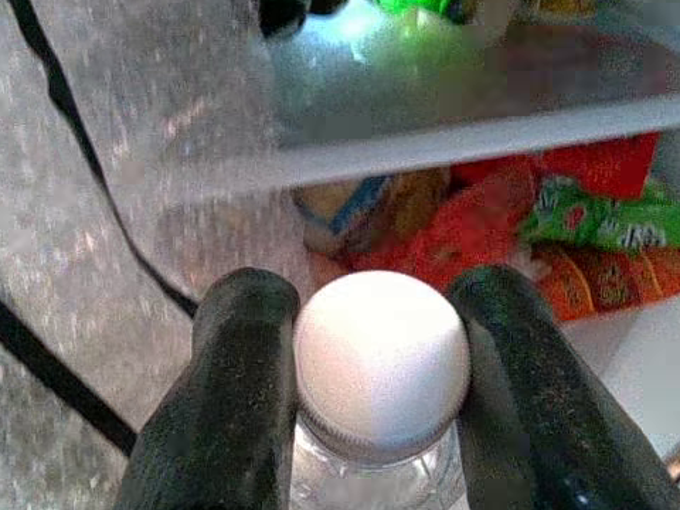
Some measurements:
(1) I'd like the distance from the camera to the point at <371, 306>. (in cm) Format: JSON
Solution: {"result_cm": 8.6}
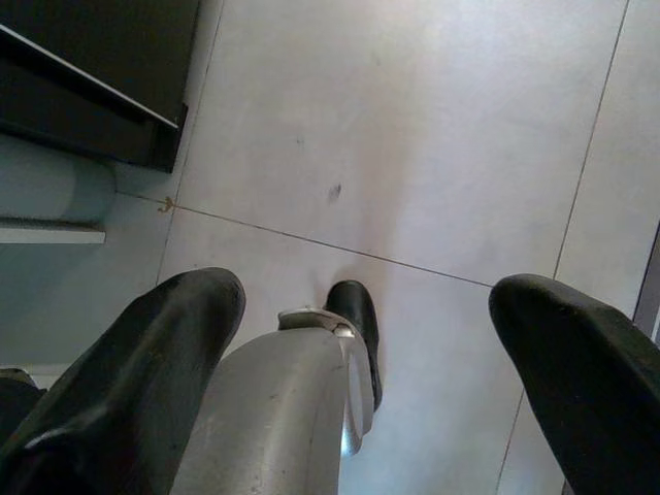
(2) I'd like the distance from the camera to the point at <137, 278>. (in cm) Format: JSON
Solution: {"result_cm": 65.9}
